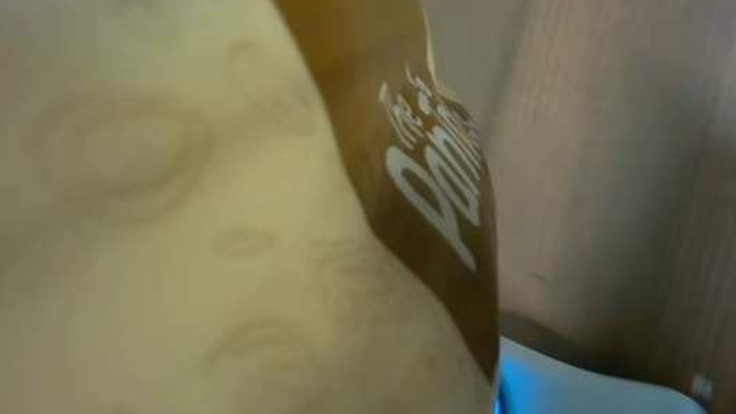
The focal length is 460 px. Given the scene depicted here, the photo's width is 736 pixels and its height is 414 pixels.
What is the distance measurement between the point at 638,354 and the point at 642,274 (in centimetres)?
3.0

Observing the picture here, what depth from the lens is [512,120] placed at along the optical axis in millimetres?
258

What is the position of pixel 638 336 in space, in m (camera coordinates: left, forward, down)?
(-0.102, 0.168, 0.049)

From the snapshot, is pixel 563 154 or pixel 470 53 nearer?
pixel 563 154

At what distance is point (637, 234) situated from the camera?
177mm

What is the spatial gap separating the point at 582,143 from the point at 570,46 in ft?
0.185

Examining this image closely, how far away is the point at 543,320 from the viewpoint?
210 mm

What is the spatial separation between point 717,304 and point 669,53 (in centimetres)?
10.0

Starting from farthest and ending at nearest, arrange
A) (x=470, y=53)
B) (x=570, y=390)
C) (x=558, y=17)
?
1. (x=470, y=53)
2. (x=558, y=17)
3. (x=570, y=390)

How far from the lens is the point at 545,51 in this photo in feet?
0.805

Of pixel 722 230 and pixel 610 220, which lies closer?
pixel 722 230

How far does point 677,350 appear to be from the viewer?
0.508 feet

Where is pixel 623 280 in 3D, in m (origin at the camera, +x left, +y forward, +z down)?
(-0.102, 0.178, 0.029)

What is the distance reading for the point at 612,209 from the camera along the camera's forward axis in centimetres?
18.9

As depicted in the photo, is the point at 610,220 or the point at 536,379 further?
the point at 610,220

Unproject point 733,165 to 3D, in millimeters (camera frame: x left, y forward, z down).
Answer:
(-125, 150, -14)

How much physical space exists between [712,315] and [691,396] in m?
0.028

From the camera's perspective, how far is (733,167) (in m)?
0.150

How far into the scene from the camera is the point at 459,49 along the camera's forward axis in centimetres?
26.4

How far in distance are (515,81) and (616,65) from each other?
0.068m

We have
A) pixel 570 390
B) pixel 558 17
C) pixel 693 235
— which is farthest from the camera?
pixel 558 17

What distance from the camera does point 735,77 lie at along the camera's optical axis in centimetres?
15.5
